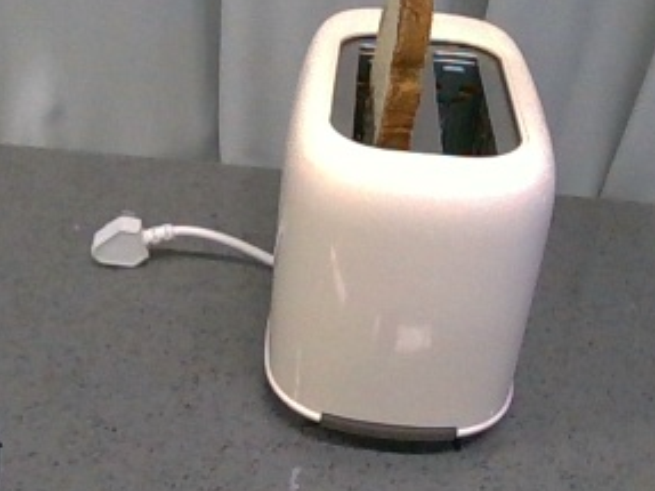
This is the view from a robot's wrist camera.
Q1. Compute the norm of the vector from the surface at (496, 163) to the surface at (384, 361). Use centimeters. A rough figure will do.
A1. Estimated: 11 cm.

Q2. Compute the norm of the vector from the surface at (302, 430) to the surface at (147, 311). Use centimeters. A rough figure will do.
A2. Estimated: 14 cm.

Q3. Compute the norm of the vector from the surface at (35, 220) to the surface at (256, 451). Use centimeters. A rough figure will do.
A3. Estimated: 28 cm.

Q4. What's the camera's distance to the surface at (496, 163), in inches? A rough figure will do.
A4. Depth: 16 in.

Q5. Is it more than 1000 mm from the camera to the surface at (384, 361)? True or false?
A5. False.

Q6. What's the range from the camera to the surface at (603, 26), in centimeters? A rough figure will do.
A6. Roughly 67 cm.

